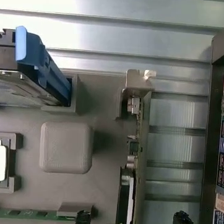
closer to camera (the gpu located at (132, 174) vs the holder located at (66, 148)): the holder
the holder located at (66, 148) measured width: 29 mm
